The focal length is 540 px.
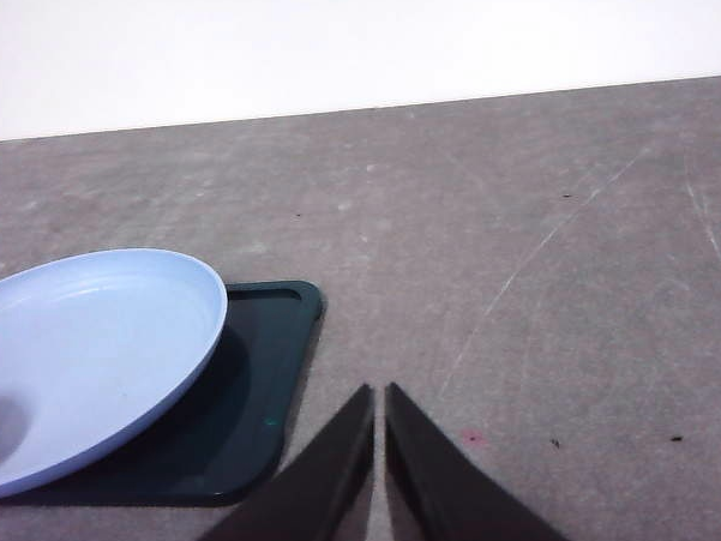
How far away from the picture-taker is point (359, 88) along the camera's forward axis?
0.682 m

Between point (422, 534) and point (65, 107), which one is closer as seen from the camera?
point (422, 534)

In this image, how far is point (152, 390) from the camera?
29.8 cm

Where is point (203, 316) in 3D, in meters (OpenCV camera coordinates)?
(-0.096, 0.028, 0.336)

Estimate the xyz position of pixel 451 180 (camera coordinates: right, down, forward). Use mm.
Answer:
(83, -82, 489)

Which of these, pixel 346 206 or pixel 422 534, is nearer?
pixel 422 534

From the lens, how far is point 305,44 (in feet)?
2.166

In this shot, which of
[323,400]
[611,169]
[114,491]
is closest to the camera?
[114,491]

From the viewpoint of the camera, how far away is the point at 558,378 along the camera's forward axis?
0.277 m

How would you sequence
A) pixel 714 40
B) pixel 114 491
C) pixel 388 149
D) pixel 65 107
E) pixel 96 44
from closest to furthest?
pixel 114 491, pixel 388 149, pixel 714 40, pixel 96 44, pixel 65 107

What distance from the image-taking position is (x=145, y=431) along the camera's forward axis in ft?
0.916

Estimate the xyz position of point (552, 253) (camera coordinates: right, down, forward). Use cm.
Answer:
(13.3, -1.2, 37.2)

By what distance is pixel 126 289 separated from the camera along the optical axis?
0.375 meters

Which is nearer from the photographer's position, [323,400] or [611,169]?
[323,400]

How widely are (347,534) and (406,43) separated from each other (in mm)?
653

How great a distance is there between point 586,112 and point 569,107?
0.026 meters

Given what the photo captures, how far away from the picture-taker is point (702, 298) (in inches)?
12.37

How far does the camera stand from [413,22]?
63.7cm

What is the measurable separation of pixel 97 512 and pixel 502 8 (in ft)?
2.037

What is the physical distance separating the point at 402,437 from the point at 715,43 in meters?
0.729

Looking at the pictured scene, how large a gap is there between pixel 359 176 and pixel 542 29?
307 millimetres

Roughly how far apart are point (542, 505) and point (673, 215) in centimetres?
26.9

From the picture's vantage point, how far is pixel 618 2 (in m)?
0.609
